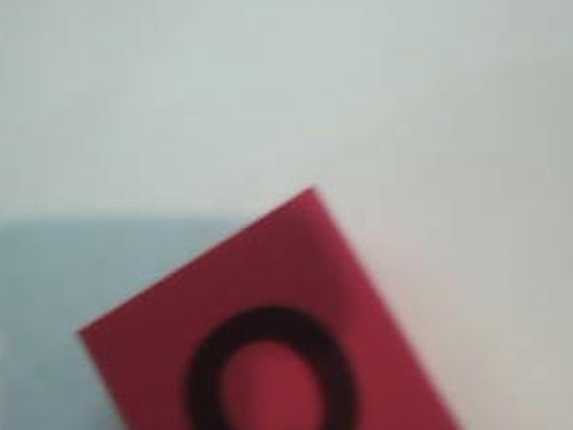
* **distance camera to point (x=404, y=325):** 20 cm
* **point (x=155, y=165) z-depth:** 21 cm
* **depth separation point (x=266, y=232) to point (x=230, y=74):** 6 cm
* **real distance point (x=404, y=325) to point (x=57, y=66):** 11 cm
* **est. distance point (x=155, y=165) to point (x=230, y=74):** 3 cm
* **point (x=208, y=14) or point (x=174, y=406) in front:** point (x=174, y=406)
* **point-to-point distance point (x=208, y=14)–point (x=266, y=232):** 9 cm
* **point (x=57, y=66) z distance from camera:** 22 cm
